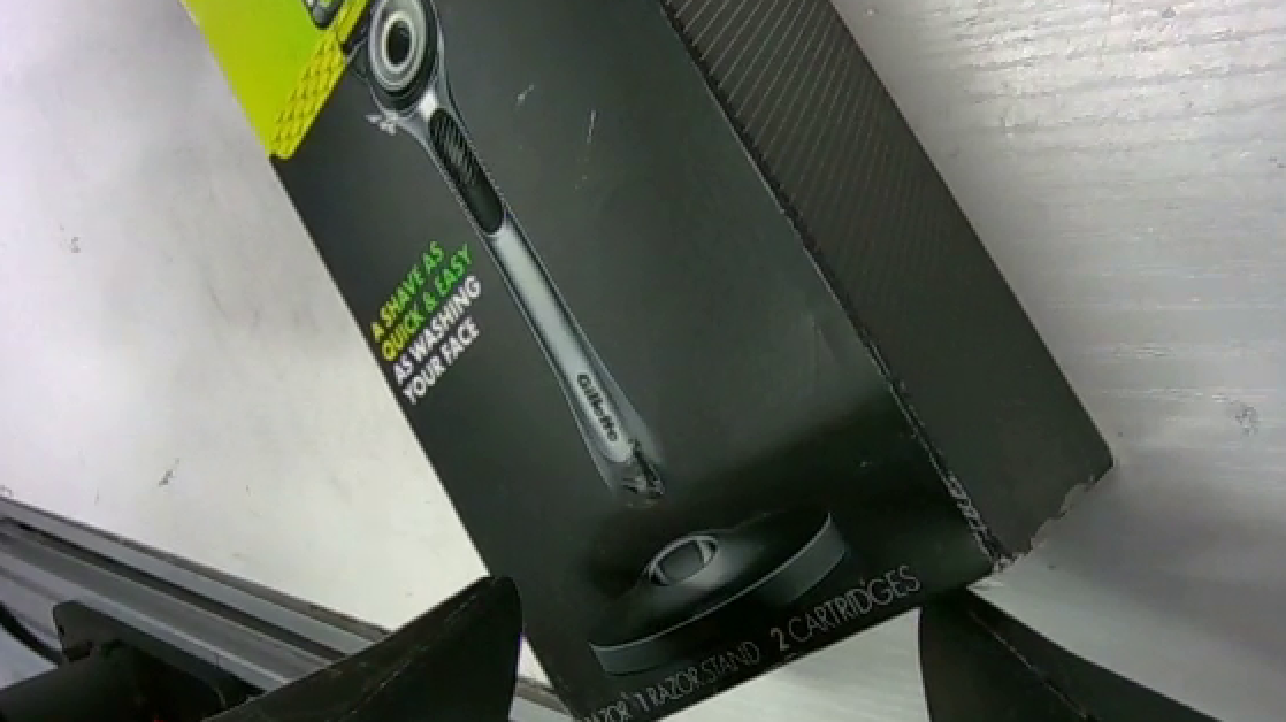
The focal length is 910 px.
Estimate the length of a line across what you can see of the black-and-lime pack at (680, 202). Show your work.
True size ≈ 10.6 cm
Edge pixels: (380, 367), (885, 91)
Size in pixels = √((885 - 380)² + (367 - 91)²) = 576 px
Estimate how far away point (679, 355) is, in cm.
13.2
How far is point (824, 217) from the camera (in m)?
0.12
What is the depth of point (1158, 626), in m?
0.16
